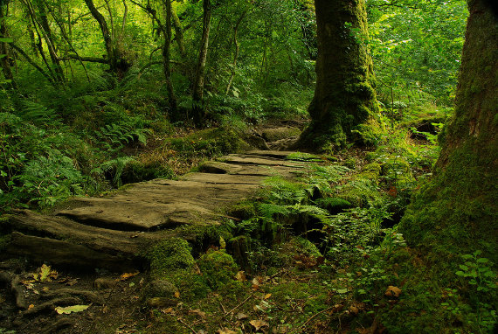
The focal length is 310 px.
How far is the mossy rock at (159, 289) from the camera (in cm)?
235.9
